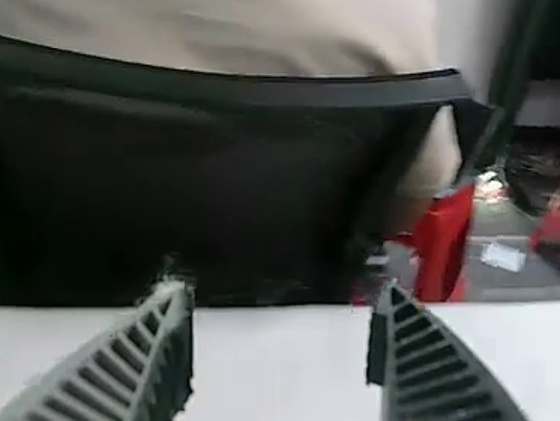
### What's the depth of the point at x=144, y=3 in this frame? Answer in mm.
516 millimetres

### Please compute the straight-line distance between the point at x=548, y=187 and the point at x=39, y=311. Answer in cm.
222 centimetres

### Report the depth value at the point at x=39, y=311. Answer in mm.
477 millimetres

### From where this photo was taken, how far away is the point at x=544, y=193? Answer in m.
2.37 metres

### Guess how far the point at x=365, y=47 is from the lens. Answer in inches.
22 inches

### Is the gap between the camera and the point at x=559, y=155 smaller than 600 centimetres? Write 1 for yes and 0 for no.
1

